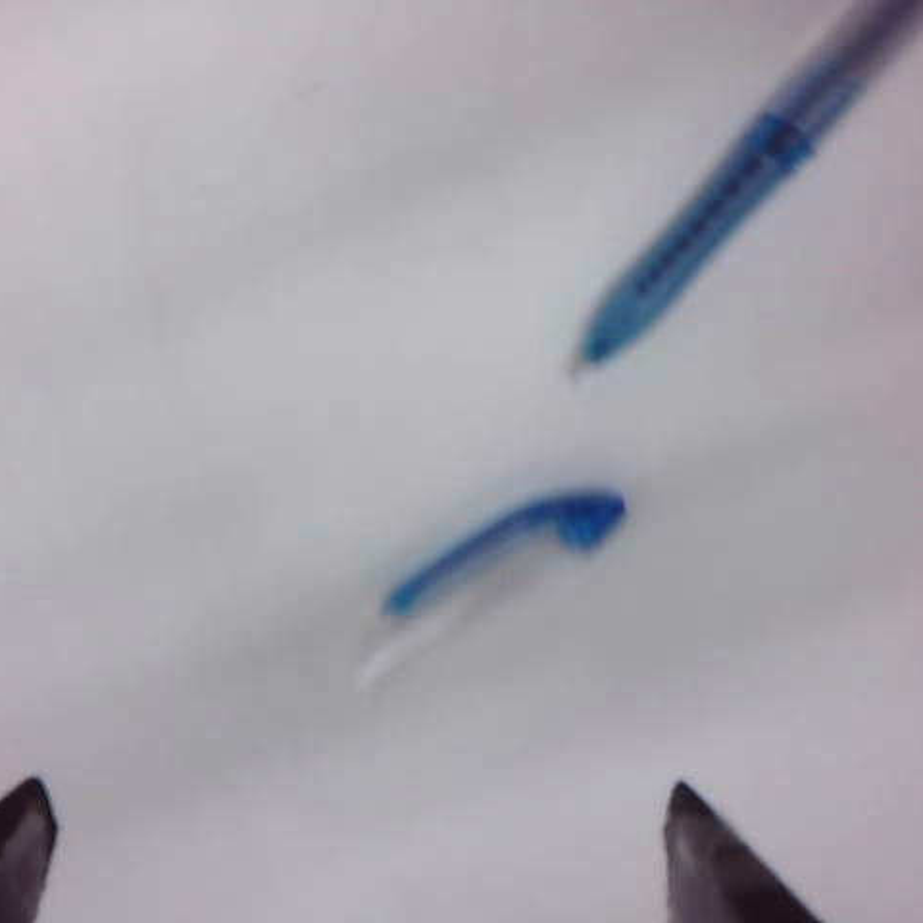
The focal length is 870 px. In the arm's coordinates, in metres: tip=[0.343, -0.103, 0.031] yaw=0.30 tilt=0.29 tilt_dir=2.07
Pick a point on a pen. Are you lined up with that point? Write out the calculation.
Pen: at (825, 87)
Where the gripper would land: (414, 571)
Offset right in the image ≈ 0.065 m
Offset up in the image ≈ 0.088 m
Image right, in the arm's axes = (cos(yaw), sin(yaw)) = (cos(0.30), sin(0.30)) = (0.955, 0.296)
Image up, in the arm's axes = (-sin(yaw), cos(yaw)) = (-0.296, 0.955)
Move = offset right × image right + offset up × image up = 0.065 × (0.955, 0.296) + 0.088 × (-0.296, 0.955) = (0.036, 0.103) m
New position = tip + move = (0.343, -0.103) + (0.036, 0.103) = (0.379, 0.000) m
Distance to move = √(0.036² + 0.103²) = 0.109 m
Lined up (within 0.02 m)? 0.109 ≥ 0.02, so no
